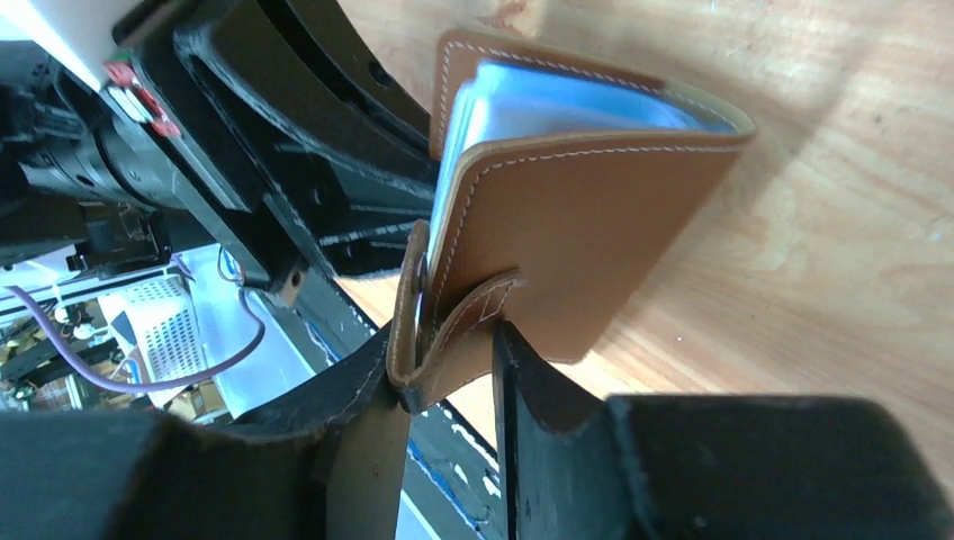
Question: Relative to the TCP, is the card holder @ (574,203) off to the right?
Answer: yes

